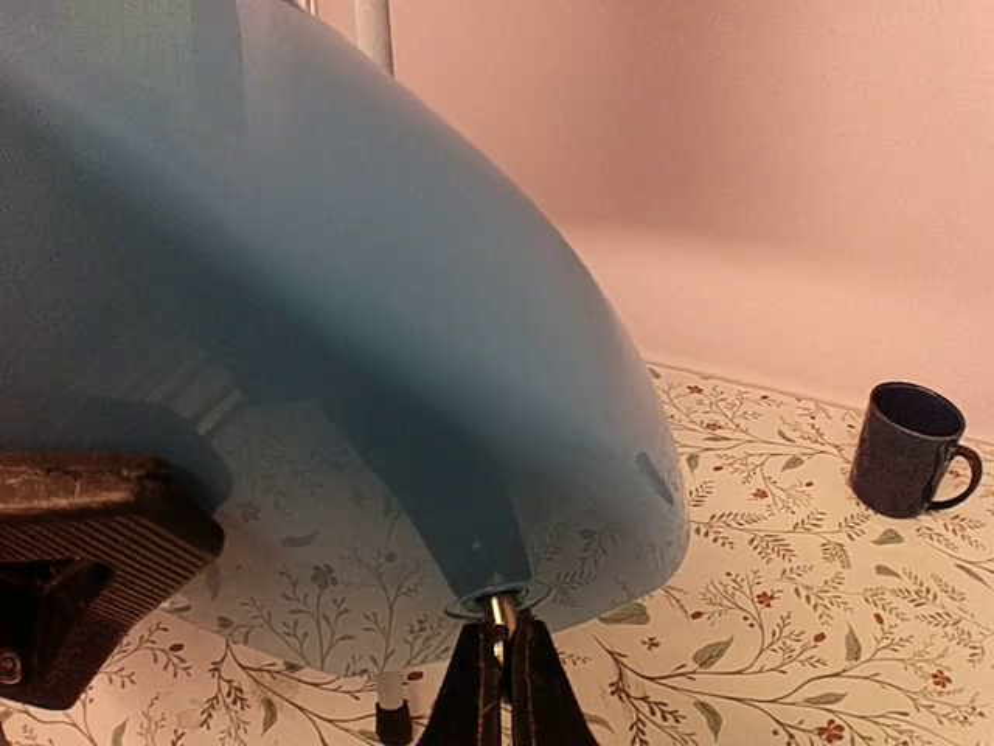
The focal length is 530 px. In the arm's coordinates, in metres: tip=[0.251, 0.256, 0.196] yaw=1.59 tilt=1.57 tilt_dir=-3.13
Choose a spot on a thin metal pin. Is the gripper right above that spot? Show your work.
Thin metal pin: at (497, 611)
Where the gripper would land: (506, 641)
Gap right in the picture ~ 0.000 m
Gap up in the picture ~ 0.000 m
Picture right, in the arm's axes = (cos(yaw), sin(yaw)) = (cos(1.59), sin(1.59)) = (-0.019, 1.000)
Picture up, in the arm's axes = (-sin(yaw), cos(yaw)) = (-1.000, -0.019)
Move = gap right * picture right + gap up * picture up = 0.000 * (-0.019, 1.000) + 0.000 * (-1.000, -0.019) = (0.000, 0.000) m
Goal = tip + move = (0.251, 0.256) + (0.000, 0.000) = (0.251, 0.256) m
Length of the move = sqrt(0.000**2 + 0.000**2) = 0.000 m
Lined up (within 0.02 m)? 0.000 < 0.02, so yes
